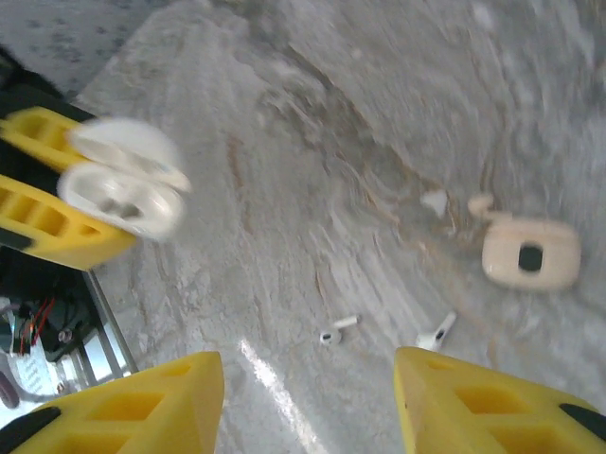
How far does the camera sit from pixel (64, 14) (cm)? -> The depth is 53.7 centimetres.
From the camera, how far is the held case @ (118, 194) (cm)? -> 14.3 centimetres.
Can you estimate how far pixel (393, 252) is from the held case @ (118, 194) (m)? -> Estimated: 0.201 metres.
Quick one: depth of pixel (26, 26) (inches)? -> Around 20.4 inches.
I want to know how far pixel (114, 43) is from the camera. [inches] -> 23.5 inches.
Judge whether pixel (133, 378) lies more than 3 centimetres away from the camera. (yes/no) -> Yes
